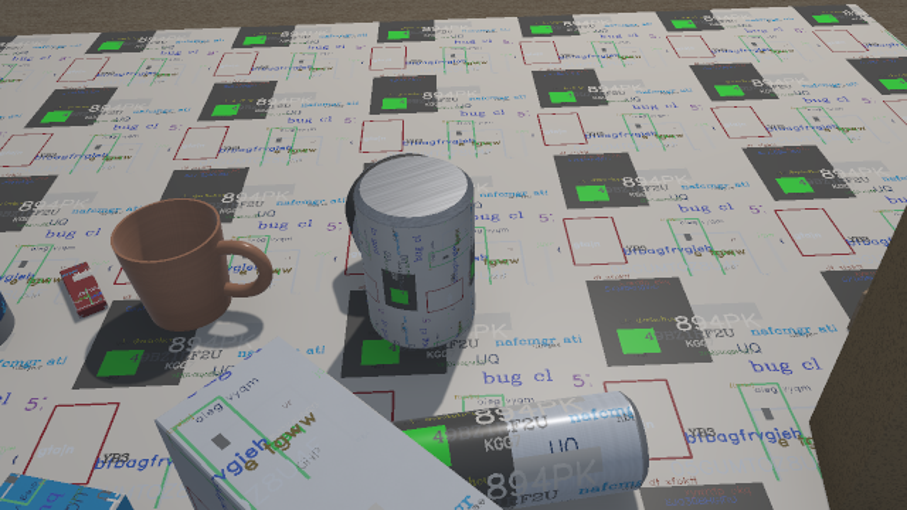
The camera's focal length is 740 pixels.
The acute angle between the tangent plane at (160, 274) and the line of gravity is 4 degrees.
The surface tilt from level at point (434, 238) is 90 degrees.
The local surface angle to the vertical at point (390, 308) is 0 degrees.
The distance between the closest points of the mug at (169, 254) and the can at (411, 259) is 6 centimetres.
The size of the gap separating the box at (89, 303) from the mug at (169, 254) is 3 centimetres.
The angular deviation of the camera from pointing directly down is 50 degrees.
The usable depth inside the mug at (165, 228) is 6 centimetres.
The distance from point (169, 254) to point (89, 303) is 6 centimetres.
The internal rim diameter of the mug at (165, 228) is 7 centimetres.
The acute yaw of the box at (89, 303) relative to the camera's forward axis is 34 degrees.
